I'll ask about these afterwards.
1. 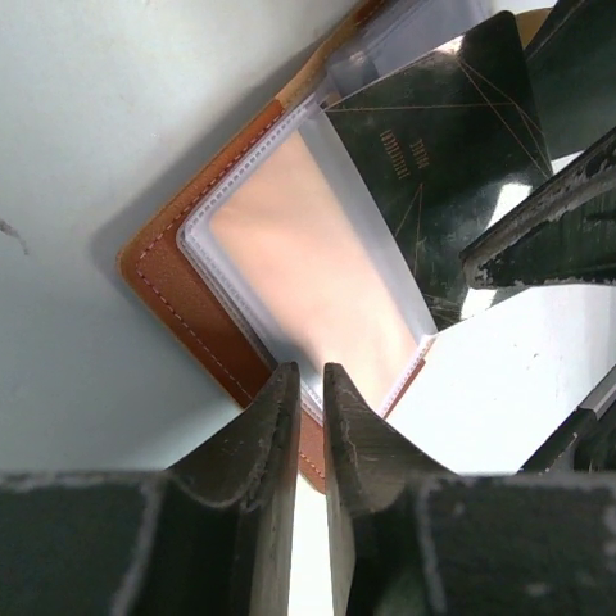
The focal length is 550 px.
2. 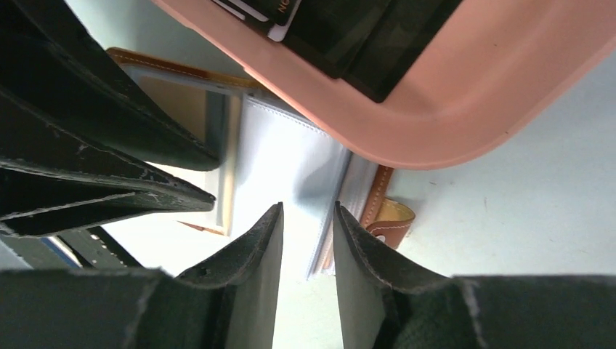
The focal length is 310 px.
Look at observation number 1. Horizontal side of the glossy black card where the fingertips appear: left
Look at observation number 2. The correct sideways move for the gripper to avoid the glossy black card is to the left.
